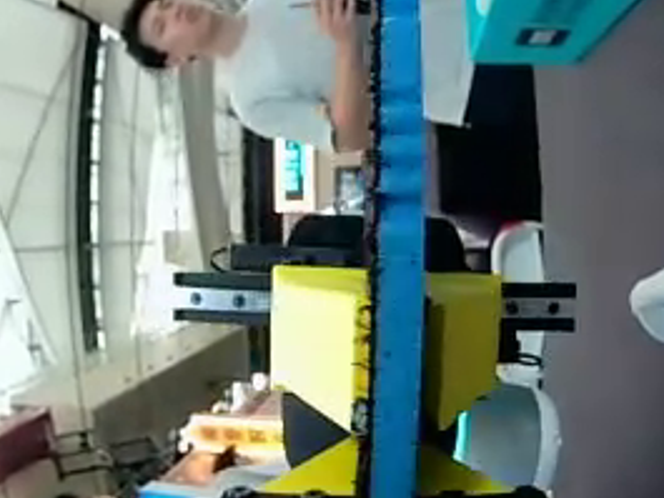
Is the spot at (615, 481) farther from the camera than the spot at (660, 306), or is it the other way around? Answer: the spot at (615, 481)
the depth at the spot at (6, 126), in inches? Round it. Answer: 198 inches
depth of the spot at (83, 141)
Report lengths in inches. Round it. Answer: 244 inches
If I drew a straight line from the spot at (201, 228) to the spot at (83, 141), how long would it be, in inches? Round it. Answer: 82 inches
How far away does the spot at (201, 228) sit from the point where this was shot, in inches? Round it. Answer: 288 inches
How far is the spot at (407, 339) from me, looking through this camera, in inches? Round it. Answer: 3 inches
